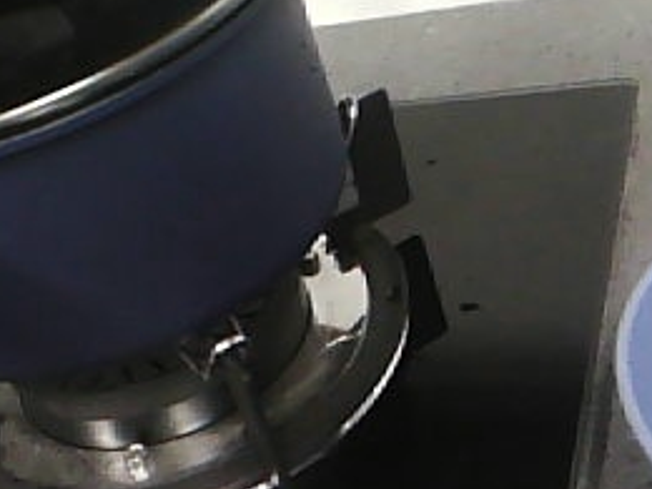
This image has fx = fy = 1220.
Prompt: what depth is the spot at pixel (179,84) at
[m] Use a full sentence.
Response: Relative to the camera, the spot at pixel (179,84) sits at a depth of 0.310 m.

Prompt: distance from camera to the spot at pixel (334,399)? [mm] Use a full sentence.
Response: The spot at pixel (334,399) appears at a camera distance of 396 mm.

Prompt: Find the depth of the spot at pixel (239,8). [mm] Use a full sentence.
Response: Looking through the camera, the spot at pixel (239,8) is about 320 mm away.

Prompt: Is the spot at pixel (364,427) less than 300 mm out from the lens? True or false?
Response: False.

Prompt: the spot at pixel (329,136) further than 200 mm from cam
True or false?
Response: True.

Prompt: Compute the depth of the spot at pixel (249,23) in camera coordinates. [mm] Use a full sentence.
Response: The distance between the lens and the spot at pixel (249,23) is 324 mm.

